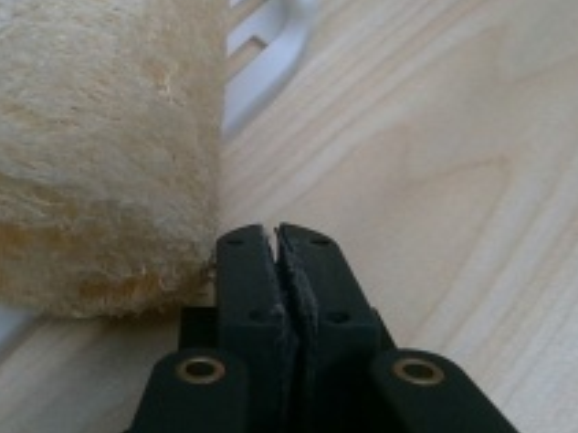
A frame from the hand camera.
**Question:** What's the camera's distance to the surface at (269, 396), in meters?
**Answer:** 0.076

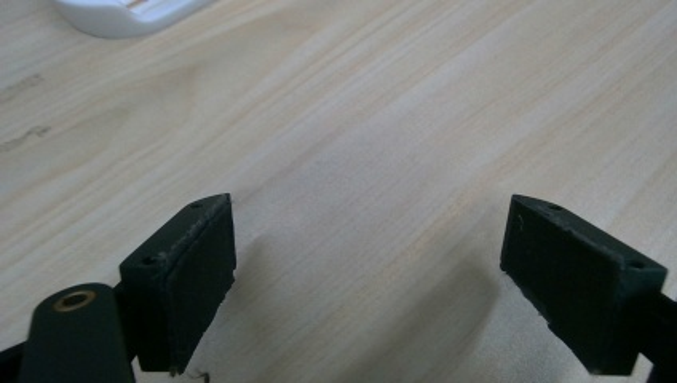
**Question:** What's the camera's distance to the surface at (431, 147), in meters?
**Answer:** 0.126

